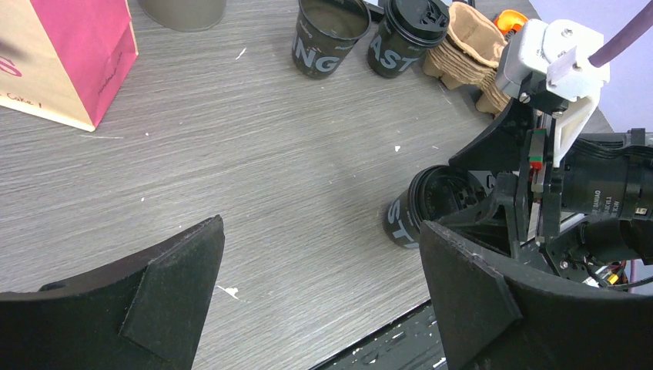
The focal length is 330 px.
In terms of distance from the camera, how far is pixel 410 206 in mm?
326

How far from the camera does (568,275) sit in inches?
18.75

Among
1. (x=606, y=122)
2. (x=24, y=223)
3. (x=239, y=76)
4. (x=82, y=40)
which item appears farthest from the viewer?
(x=606, y=122)

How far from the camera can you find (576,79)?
0.16 meters

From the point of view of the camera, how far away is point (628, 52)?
0.63 metres

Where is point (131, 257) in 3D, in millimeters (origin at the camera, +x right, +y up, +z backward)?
(-58, -21, -99)

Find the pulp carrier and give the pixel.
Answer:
[470,46]

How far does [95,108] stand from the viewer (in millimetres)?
323

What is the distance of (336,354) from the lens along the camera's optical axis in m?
0.34

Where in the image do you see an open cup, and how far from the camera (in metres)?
(327, 35), 0.363 metres

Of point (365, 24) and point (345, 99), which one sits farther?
point (345, 99)

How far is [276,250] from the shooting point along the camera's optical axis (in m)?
0.36

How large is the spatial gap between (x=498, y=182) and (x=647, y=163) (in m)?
0.09

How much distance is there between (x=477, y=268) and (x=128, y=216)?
329 millimetres

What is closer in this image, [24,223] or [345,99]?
[24,223]

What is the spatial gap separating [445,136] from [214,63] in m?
0.34

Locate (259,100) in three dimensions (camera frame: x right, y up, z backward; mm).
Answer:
(-83, 108, -414)

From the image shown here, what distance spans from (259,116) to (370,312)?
0.863 feet

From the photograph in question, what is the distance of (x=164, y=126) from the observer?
363mm
